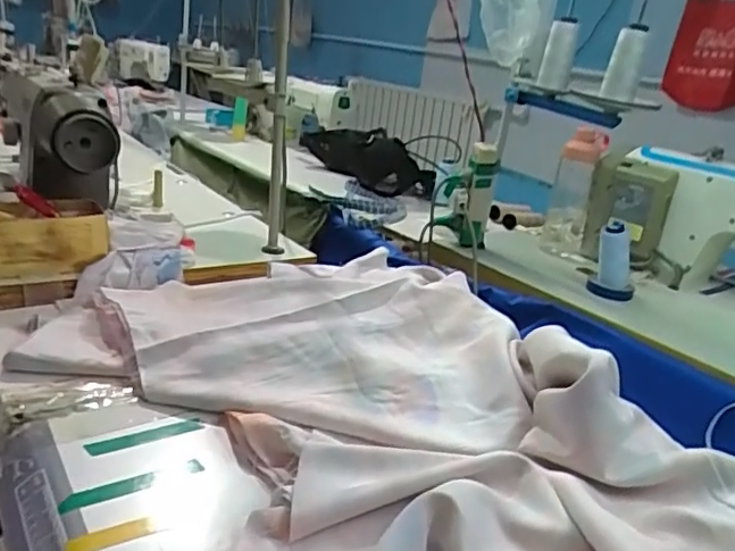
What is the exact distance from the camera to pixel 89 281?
0.856m

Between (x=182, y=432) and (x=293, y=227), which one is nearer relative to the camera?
(x=182, y=432)

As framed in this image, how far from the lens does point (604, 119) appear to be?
3.074ft

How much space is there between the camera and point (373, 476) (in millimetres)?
511

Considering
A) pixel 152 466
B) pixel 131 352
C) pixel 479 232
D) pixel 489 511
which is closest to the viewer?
pixel 489 511

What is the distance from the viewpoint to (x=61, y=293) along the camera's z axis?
0.836 meters

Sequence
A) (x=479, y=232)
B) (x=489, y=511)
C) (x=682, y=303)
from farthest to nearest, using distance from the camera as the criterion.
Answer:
1. (x=479, y=232)
2. (x=682, y=303)
3. (x=489, y=511)

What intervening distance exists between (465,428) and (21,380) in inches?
17.44

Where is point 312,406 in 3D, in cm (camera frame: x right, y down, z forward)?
(-5.3, 12.7, 61.8)

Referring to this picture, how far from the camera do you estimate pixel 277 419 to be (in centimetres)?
56.4

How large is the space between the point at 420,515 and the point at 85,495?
10.13 inches

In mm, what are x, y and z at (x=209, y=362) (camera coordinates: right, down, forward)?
(-164, 91, 661)

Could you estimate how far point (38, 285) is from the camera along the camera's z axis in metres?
0.825

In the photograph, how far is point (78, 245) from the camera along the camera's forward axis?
2.851ft

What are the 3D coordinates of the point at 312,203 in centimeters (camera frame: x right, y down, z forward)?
(-13.4, -17.7, 156.9)

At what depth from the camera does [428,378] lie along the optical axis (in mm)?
671

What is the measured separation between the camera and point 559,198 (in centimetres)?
130.2

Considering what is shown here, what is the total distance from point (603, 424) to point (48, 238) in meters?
0.724

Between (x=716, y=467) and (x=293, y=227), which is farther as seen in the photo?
(x=293, y=227)

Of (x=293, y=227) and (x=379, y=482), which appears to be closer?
(x=379, y=482)

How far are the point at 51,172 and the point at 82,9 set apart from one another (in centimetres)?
189.5

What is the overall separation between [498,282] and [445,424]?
0.546m

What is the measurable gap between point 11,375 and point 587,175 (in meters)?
1.041
